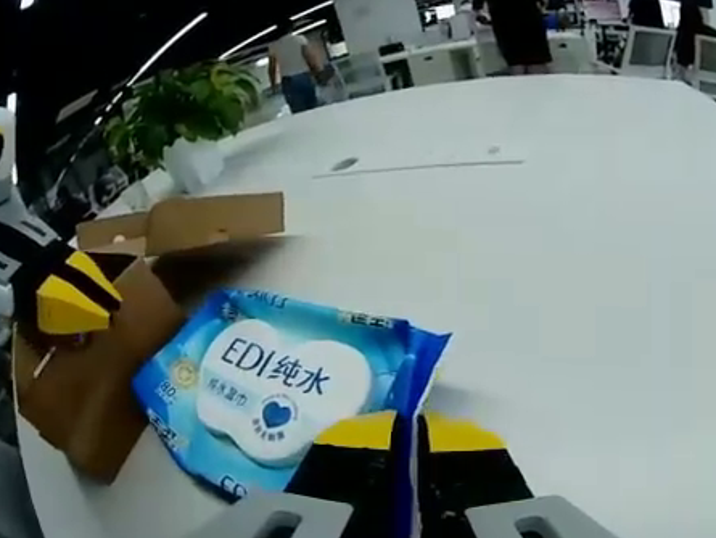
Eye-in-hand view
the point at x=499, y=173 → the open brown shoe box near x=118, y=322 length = 37 centimetres
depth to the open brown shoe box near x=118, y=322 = 19 centimetres
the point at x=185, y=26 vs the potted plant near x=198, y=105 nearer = the potted plant near x=198, y=105
